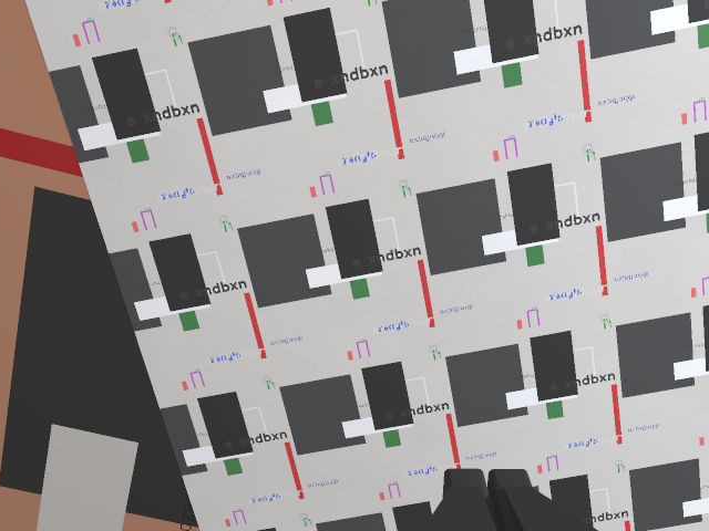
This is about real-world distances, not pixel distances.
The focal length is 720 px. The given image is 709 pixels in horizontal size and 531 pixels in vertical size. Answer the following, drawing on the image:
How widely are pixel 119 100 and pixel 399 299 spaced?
0.099 m

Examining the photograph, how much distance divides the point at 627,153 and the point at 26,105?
0.558 ft

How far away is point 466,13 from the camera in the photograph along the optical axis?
0.194 m

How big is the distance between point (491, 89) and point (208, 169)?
83 millimetres

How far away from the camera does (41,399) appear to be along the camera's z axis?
9.17 inches

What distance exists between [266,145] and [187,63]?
0.100ft

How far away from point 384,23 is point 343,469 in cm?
14.1

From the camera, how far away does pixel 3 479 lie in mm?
243

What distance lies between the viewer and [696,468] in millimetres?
240

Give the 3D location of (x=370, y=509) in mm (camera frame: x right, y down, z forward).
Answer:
(5, 83, 246)

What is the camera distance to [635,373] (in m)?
0.229

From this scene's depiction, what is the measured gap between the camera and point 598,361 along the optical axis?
0.747ft

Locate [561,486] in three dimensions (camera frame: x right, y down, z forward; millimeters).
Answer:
(70, 74, 243)

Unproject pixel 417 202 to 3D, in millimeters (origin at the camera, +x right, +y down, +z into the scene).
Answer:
(18, -18, 211)

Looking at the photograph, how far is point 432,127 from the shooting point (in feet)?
0.670

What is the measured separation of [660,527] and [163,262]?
0.189 m

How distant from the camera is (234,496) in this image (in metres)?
0.244

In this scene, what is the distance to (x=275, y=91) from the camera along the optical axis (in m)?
0.201
